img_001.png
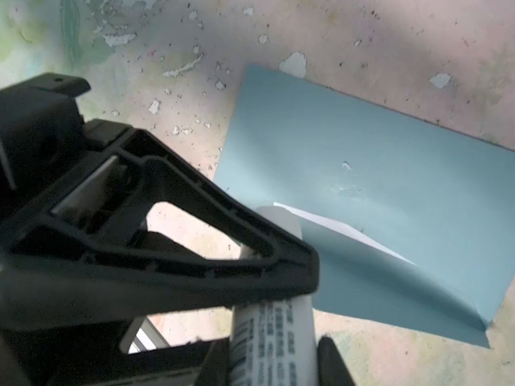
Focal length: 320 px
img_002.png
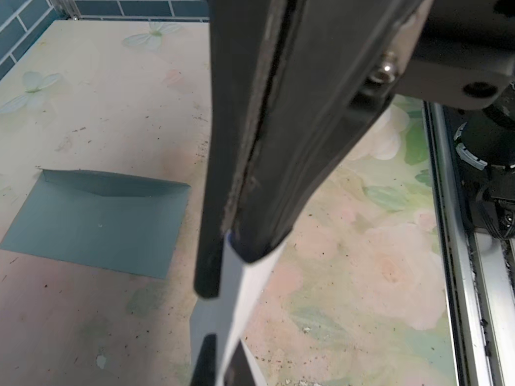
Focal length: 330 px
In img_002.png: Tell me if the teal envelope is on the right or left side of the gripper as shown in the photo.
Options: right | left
left

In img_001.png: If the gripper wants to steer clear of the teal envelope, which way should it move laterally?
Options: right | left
left

